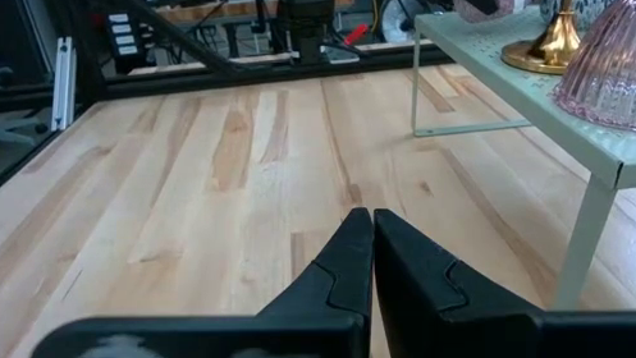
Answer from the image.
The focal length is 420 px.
the surface at (298, 209) or the surface at (65, 177) in front: surface at (298, 209)
camera proximity the surface at (369, 207) vs the surface at (332, 173): surface at (369, 207)
the surface at (563, 255) depth from viewpoint (centimeters): 30.0
lens-to-surface at (622, 13) distance (centimeters): 16.9
the surface at (452, 289) depth estimate (centimeters): 6.4
